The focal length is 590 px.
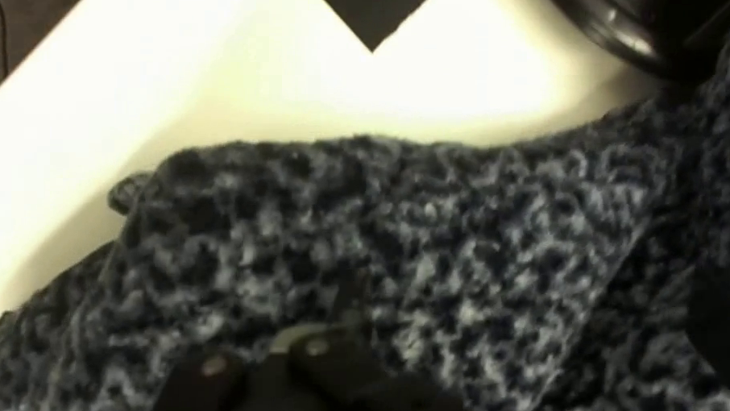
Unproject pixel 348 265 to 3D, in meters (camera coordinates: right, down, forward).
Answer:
(-0.005, 0.017, 0.171)

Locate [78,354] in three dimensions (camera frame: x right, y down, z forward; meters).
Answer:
(-0.083, 0.044, 0.179)

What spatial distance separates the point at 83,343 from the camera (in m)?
0.178

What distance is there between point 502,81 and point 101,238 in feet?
0.675

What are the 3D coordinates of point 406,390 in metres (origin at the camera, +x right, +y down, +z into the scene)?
(0.007, 0.029, 0.092)

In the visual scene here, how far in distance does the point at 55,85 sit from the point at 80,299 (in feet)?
0.430

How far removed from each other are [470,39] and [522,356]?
0.159m

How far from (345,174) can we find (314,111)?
0.378 ft

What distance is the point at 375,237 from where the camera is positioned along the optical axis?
0.173 meters

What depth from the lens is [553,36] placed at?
0.275m

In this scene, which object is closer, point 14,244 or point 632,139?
point 632,139

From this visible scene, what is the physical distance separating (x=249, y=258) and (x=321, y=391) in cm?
7.3

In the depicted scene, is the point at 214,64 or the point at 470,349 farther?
the point at 214,64

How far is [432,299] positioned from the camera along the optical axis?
173 millimetres

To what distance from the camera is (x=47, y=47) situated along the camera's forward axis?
28.4 centimetres

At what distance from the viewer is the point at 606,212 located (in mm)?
193

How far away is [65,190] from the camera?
0.957 ft

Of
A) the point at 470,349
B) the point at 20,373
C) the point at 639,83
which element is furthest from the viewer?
the point at 639,83

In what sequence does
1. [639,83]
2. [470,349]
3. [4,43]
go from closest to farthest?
[470,349] < [639,83] < [4,43]

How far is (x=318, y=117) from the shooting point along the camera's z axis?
0.930 feet

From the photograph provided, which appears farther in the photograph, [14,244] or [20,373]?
[14,244]

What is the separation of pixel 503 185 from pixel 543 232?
0.063 ft

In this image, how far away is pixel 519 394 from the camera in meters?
0.180
